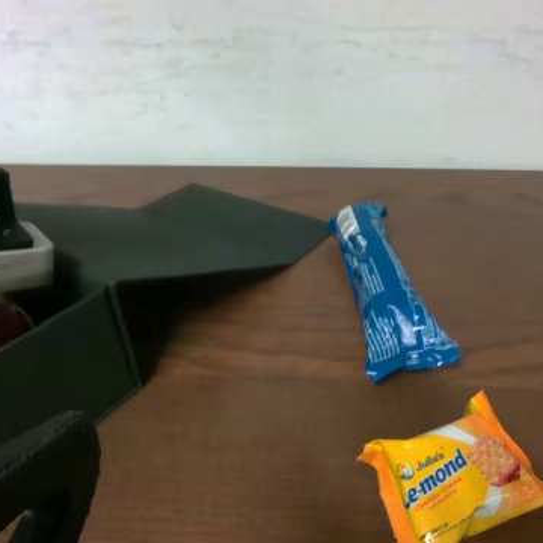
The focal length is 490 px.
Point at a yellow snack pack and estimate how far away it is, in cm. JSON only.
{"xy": [460, 483], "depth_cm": 23.1}
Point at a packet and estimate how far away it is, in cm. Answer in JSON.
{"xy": [408, 340], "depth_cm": 30.0}
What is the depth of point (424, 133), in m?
0.585
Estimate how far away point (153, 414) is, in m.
0.291
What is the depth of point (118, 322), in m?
0.273
